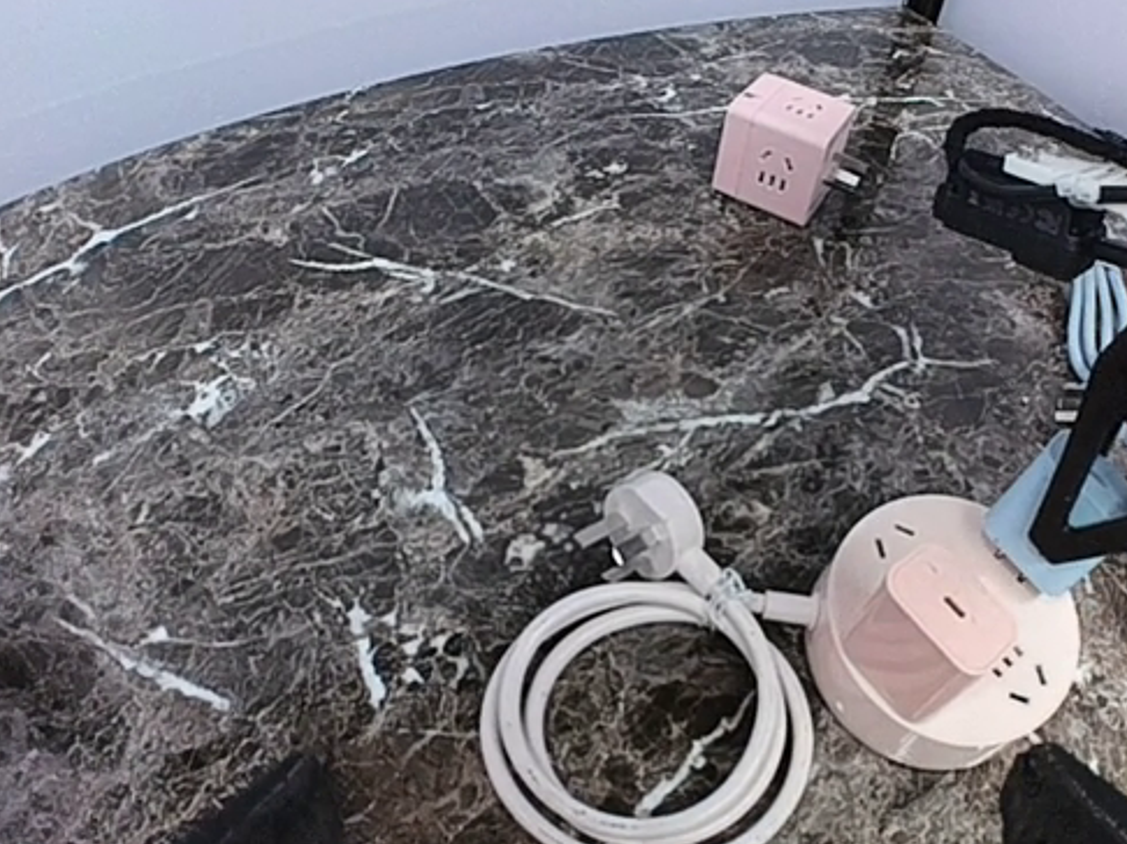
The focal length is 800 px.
If fog creeps into the image from the bottom edge, which of the pink socket cube at (x=784, y=137) or the round pink socket hub is swallowed first?
Answer: the round pink socket hub
Should the photographer's focus distance for the round pink socket hub be set nearer or farther compared with that for the pink socket cube at (x=784, y=137)?
Answer: nearer
